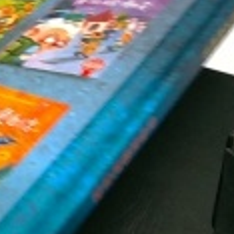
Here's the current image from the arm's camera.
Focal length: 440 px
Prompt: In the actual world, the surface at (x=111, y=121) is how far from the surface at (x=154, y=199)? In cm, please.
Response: 5.0 centimeters

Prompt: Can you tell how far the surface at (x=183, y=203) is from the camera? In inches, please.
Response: 5.9 inches

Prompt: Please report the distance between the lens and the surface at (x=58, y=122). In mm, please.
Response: 101 millimeters

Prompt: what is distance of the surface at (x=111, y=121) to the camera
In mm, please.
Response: 109 millimeters

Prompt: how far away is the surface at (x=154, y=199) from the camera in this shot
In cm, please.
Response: 14.9 centimeters

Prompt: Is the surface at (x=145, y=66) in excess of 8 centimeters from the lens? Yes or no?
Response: Yes

